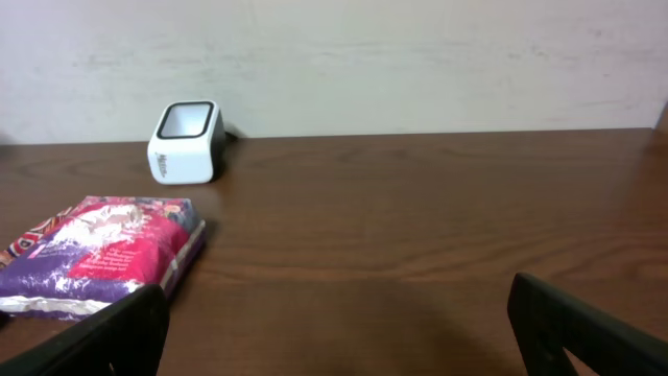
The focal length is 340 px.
Query: Order the spot at (x=510, y=87) and the spot at (x=456, y=343) by distance to the camera: which is closest?
Result: Comparing the spot at (x=510, y=87) with the spot at (x=456, y=343), the nearer to the camera is the spot at (x=456, y=343).
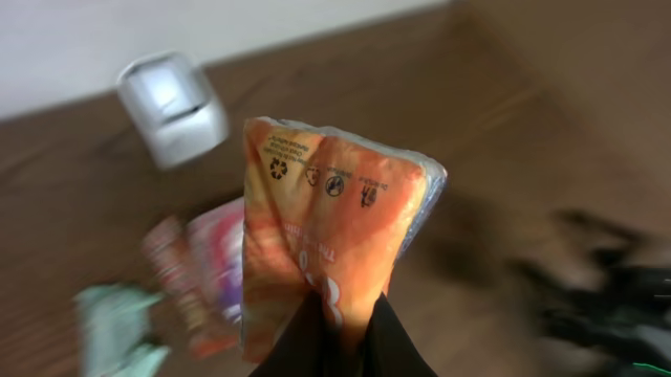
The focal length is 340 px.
Query: Order the spot at (x=228, y=228) and the spot at (x=347, y=179) by distance to the camera: which is closest?
Result: Comparing the spot at (x=228, y=228) with the spot at (x=347, y=179), the nearer to the camera is the spot at (x=347, y=179).
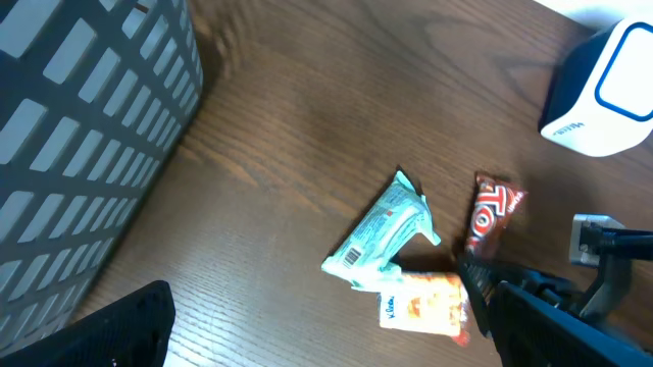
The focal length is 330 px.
Query: Order the spot at (x=71, y=268) and the spot at (x=307, y=95) by distance to the camera: which is closest?
Result: Comparing the spot at (x=71, y=268) with the spot at (x=307, y=95), the nearer to the camera is the spot at (x=71, y=268).
